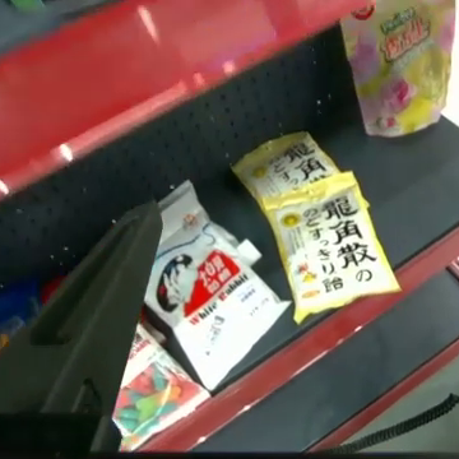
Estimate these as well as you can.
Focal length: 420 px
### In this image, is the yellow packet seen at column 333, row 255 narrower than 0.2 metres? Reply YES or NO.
YES.

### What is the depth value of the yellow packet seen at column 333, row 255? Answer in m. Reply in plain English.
In camera coordinates, the yellow packet seen at column 333, row 255 has a depth of 0.538 metres.

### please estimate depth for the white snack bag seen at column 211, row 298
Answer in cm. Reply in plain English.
The range from the camera to the white snack bag seen at column 211, row 298 is 51.9 centimetres.

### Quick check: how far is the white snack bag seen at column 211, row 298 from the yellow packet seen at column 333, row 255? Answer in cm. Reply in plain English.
From the white snack bag seen at column 211, row 298 to the yellow packet seen at column 333, row 255 it is 16.2 centimetres.

